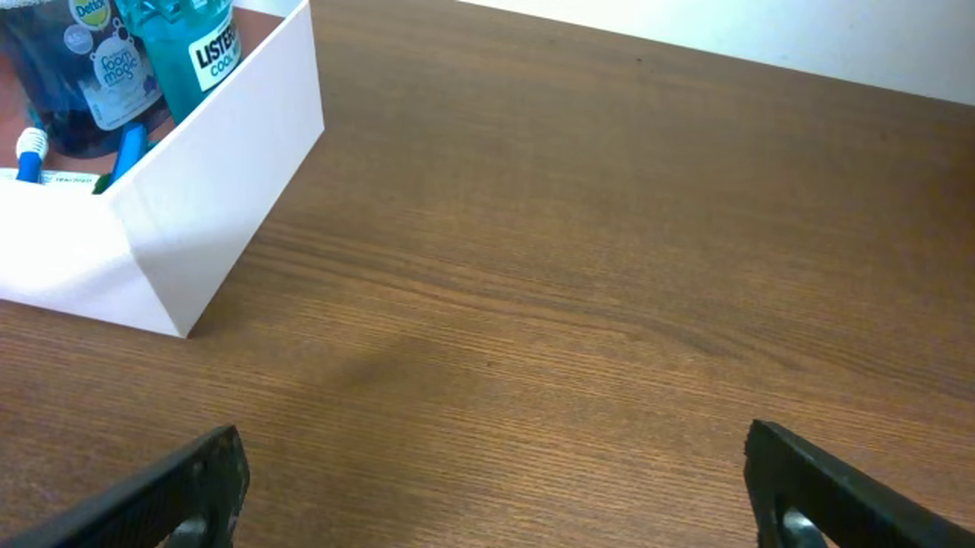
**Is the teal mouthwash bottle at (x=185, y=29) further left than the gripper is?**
yes

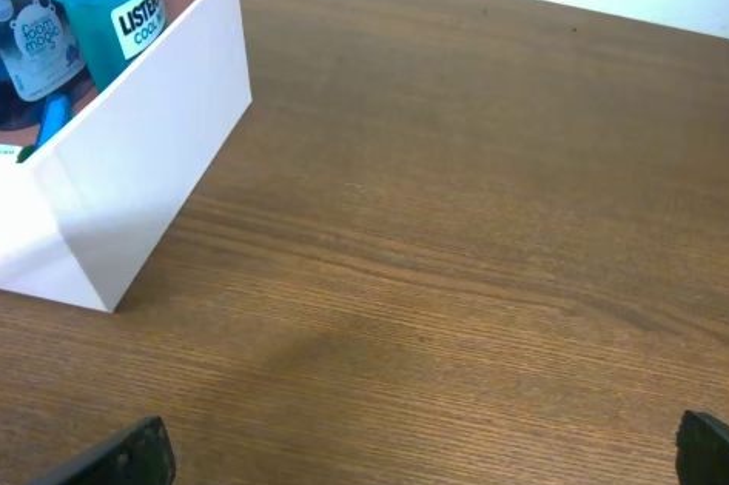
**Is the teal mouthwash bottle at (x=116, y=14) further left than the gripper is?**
yes

